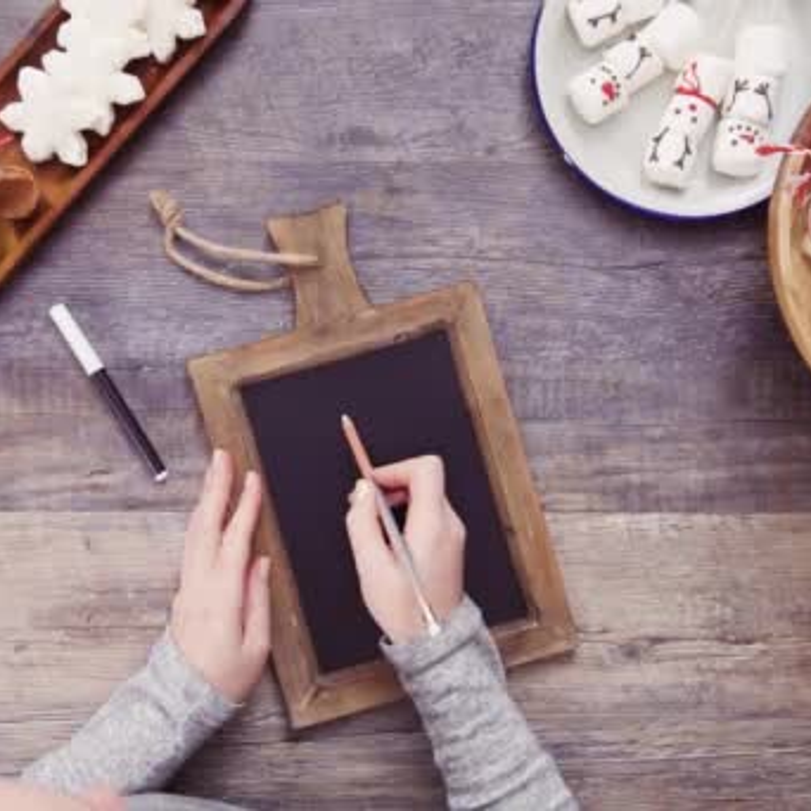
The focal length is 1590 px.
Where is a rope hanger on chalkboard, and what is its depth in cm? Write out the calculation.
Position in the image: (219, 252)
Edges: (150, 202), (288, 283)
Size in pixels = √((288 - 150)² + (283 - 202)²) = 160 px
True size ≈ 10.5 cm
Depth = focal length · true size / size in pixels = 1590 · 10.5 / 160 = 104.3 cm
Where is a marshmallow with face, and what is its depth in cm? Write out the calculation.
Position in the image: (750, 100)
Edges: (733, 176), (769, 27)
Size in pixels = √((769 - 733)² + (176 - 27)²) = 153 px
True size ≈ 9.8 cm
Depth = focal length · true size / size in pixels = 1590 · 9.8 / 153 = 101.8 cm
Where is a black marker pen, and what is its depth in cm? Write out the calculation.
Position in the image: (107, 390)
Edges: (55, 304), (164, 480)
Size in pixels = √((164 - 55)² + (480 - 304)²) = 207 px
True size ≈ 13.6 cm
Depth = focal length · true size / size in pixels = 1590 · 13.6 / 207 = 104.5 cm
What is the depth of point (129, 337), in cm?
106.4
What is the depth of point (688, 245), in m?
1.062
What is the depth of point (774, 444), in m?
1.066
